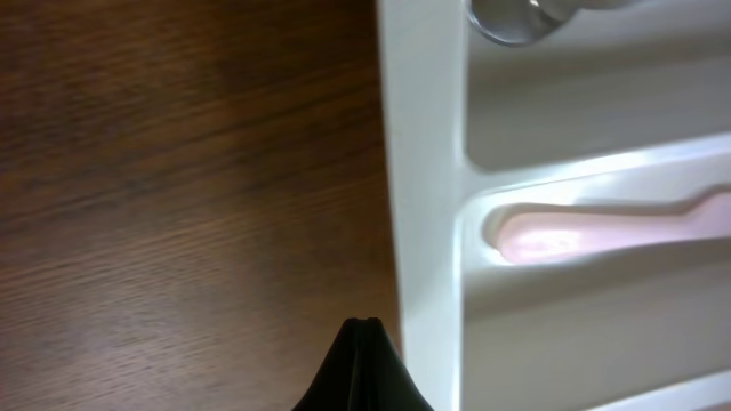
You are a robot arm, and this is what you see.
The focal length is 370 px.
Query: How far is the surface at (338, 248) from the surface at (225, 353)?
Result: 2.6 inches
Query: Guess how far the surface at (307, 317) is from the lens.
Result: 6.2 inches
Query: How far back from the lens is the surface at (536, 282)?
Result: 6.6 inches
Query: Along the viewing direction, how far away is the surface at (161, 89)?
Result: 4.4 inches
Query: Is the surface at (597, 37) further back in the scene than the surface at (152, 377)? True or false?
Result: false
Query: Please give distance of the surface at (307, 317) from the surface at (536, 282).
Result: 4.1 inches
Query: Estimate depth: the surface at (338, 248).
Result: 5.7 inches
